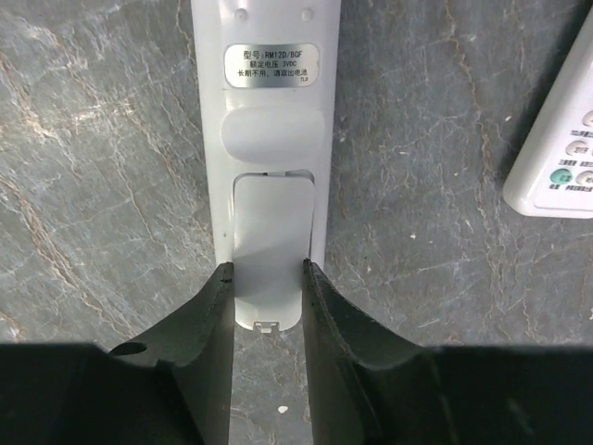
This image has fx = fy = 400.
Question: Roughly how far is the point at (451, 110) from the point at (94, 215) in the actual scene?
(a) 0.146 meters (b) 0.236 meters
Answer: a

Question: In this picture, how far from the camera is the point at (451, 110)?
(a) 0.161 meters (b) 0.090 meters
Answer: a

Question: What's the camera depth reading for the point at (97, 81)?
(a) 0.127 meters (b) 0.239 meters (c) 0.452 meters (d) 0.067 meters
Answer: a

